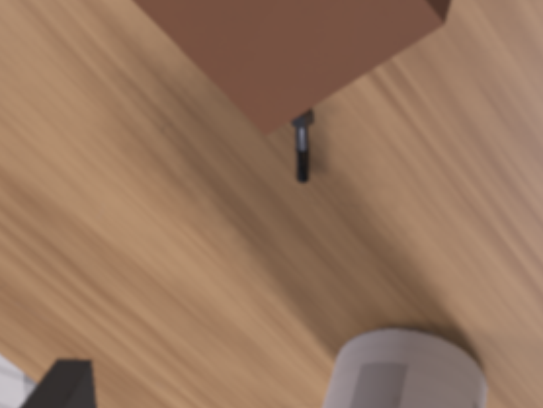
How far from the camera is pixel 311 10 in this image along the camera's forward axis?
0.12 m

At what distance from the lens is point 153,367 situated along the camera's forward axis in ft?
1.04

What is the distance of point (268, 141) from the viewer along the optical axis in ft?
0.72

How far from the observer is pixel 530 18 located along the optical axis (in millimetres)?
169

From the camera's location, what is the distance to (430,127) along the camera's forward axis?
198mm

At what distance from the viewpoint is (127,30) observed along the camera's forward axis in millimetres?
208

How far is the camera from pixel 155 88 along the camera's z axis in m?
0.22
